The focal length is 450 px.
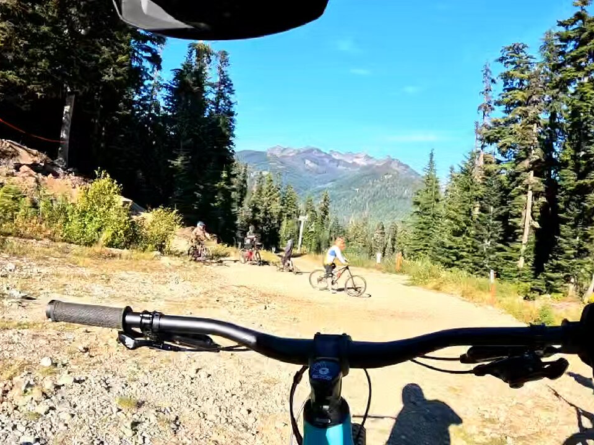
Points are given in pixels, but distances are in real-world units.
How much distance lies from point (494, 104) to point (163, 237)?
31.6m

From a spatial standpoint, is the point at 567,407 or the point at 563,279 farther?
the point at 563,279

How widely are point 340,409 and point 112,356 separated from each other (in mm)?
4446

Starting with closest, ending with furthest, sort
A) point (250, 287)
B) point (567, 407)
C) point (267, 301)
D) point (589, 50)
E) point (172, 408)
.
point (172, 408) < point (567, 407) < point (267, 301) < point (250, 287) < point (589, 50)

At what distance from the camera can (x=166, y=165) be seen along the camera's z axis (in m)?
40.8

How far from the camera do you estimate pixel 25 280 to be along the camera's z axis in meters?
7.60

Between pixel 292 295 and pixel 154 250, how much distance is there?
6.18 m

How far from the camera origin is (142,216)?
1752 cm

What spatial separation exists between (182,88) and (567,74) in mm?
31460

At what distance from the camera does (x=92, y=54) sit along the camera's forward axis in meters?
25.0

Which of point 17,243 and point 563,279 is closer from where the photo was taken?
point 17,243

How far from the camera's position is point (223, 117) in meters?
45.2

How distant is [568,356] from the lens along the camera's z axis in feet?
27.3

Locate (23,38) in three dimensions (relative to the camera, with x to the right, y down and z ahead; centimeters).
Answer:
(-1296, -871, 2023)

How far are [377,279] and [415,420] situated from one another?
15348mm

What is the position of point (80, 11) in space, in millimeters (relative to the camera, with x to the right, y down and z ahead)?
(-9797, -9566, 19547)

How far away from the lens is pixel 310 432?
1299 mm

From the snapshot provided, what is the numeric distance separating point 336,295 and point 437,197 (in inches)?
1864

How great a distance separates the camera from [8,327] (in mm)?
5130

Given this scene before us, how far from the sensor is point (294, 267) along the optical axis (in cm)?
2163

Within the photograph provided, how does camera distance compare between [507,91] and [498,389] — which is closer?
[498,389]

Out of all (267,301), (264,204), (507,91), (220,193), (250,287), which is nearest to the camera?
(267,301)

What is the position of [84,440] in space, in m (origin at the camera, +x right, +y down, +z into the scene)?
(-1.65, 1.70, 3.35)
